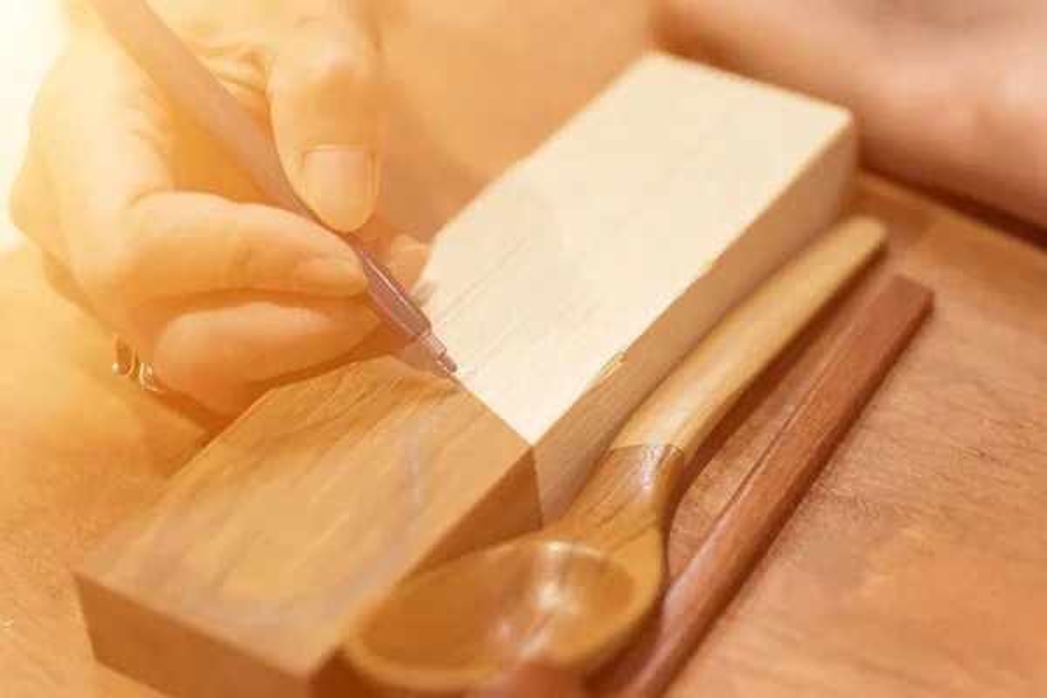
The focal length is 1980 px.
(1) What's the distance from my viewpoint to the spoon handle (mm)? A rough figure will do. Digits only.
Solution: 378
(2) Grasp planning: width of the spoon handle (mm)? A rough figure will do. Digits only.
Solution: 12
